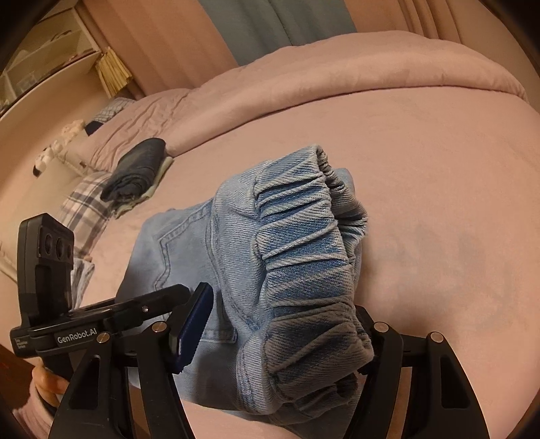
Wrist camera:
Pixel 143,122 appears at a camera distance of 73.9 centimeters.
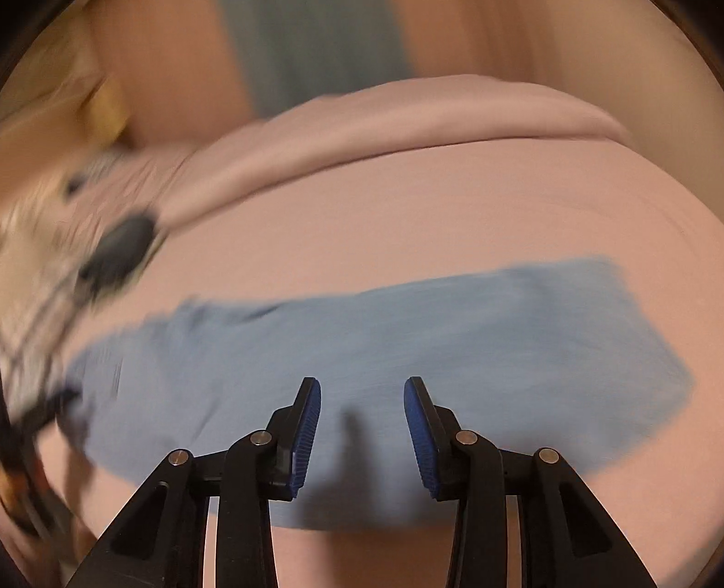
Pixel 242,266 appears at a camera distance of 33.9 centimeters.
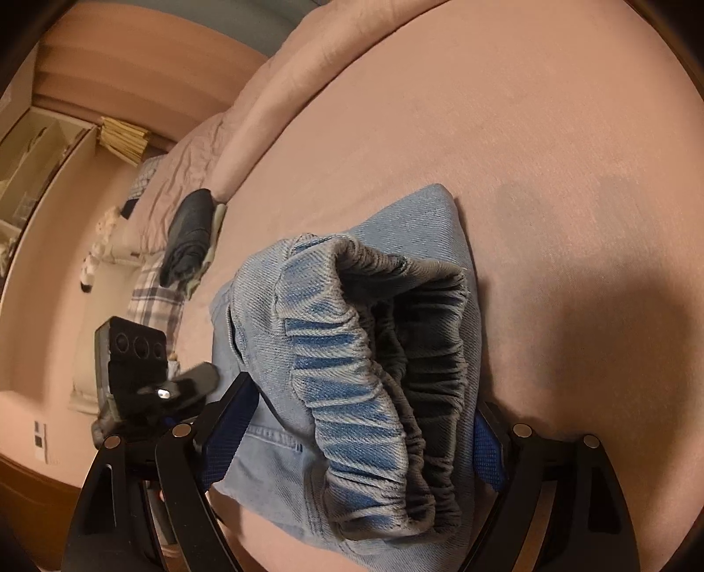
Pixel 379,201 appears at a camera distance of 15.8 centimeters.
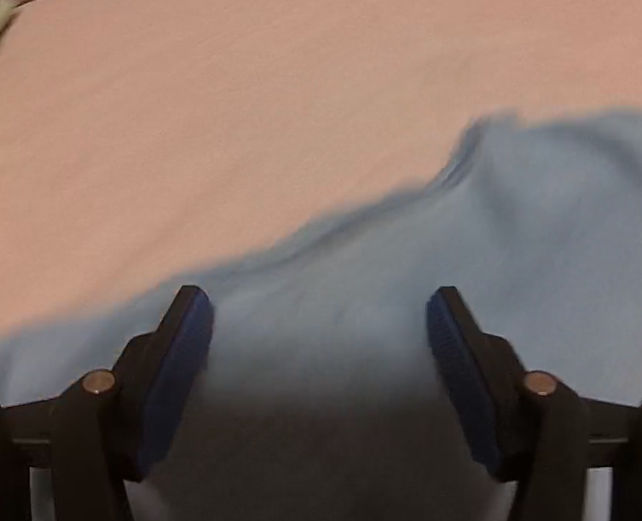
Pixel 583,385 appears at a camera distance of 11.3 centimeters.
